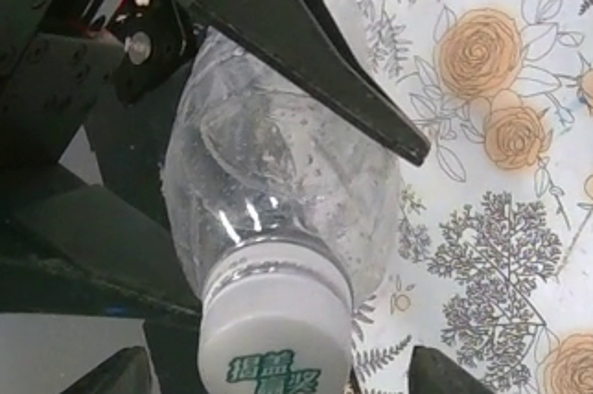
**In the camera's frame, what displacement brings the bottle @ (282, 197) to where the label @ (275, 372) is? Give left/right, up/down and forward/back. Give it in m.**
0.001 metres left, 0.035 metres down, 0.020 metres back

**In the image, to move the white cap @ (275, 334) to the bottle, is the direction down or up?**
Up

